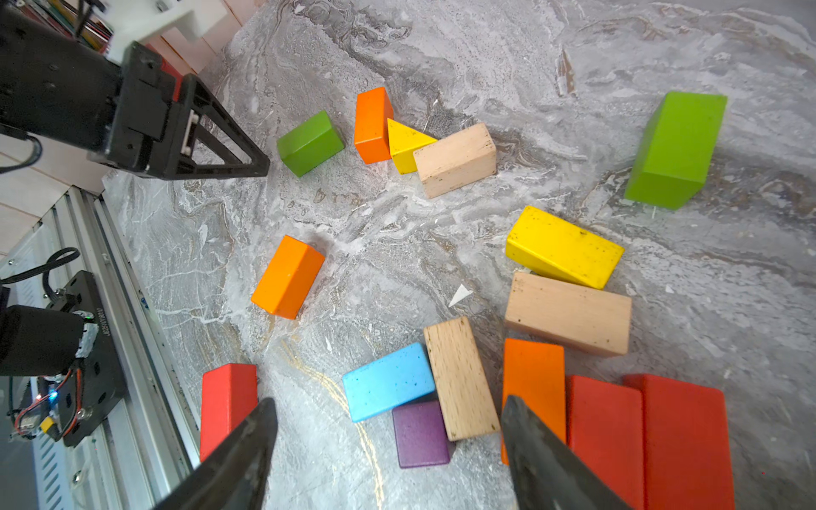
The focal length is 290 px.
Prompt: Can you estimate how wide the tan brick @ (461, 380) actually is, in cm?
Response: 2.9 cm.

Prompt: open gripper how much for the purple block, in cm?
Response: 3.0 cm.

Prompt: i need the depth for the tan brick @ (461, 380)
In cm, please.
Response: 16.6 cm.

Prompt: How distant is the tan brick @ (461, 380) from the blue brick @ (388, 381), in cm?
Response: 4.5 cm.

